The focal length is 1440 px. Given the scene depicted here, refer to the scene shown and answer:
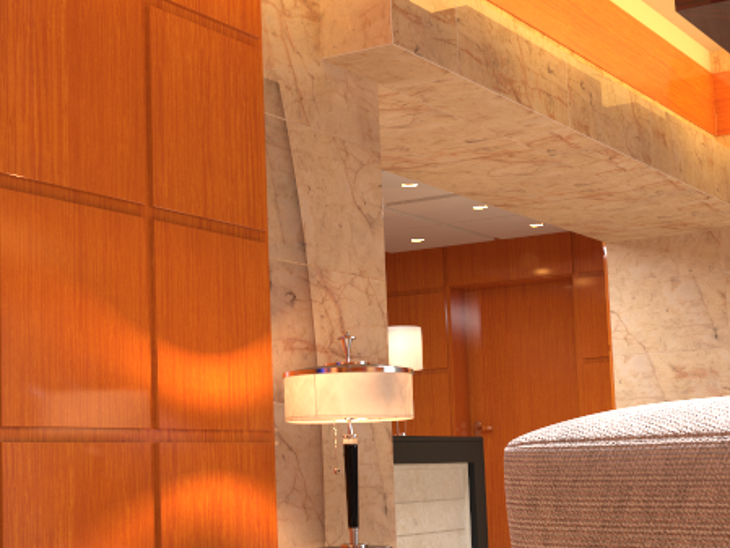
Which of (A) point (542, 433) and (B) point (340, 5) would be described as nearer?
(A) point (542, 433)

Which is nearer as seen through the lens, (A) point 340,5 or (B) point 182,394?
(B) point 182,394

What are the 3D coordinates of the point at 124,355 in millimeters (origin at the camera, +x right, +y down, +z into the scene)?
(-830, 281, 4915)

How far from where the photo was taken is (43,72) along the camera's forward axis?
4690 mm

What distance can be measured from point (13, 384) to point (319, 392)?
105cm

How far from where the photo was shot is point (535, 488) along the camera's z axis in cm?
90

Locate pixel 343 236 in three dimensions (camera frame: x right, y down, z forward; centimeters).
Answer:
(-10, -17, 644)

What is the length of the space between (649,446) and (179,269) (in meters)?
4.49

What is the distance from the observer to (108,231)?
4907 mm

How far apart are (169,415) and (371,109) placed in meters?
2.23

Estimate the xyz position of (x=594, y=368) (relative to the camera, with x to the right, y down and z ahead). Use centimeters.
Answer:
(209, 87, 1353)

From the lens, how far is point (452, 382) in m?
14.2

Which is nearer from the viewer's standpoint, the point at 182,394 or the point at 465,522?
the point at 182,394

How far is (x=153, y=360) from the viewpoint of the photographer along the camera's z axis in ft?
16.7

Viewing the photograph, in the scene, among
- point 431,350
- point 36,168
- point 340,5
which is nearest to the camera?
point 36,168

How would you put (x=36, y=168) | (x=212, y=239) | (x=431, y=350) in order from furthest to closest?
1. (x=431, y=350)
2. (x=212, y=239)
3. (x=36, y=168)

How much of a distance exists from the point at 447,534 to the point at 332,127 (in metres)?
4.93

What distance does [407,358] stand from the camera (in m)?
10.7

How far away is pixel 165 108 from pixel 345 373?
4.03 ft

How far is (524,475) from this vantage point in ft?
2.99

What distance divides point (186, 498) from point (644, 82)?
6.19 metres

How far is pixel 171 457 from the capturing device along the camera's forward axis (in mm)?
5092

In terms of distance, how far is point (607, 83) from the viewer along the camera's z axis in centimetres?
861
